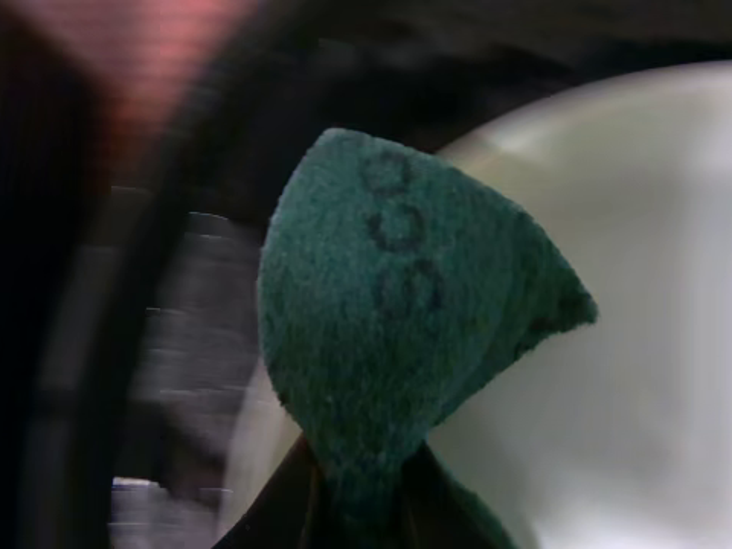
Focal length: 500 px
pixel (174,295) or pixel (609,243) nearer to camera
pixel (609,243)
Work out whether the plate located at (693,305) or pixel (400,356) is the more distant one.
the plate located at (693,305)
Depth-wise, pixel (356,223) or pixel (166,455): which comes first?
pixel (356,223)
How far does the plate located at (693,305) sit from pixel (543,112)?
55 mm
